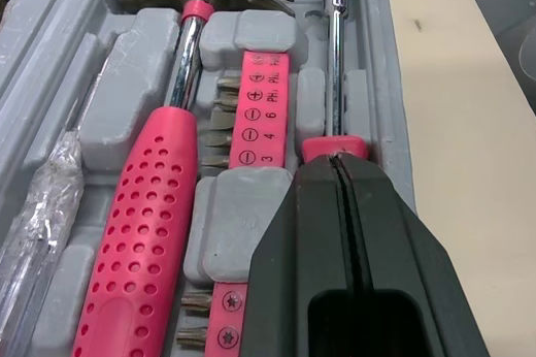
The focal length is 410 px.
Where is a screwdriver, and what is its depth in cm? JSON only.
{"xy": [126, 309], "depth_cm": 9.4}
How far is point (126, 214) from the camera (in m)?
0.107
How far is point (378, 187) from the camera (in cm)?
7.5
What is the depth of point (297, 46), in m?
0.143
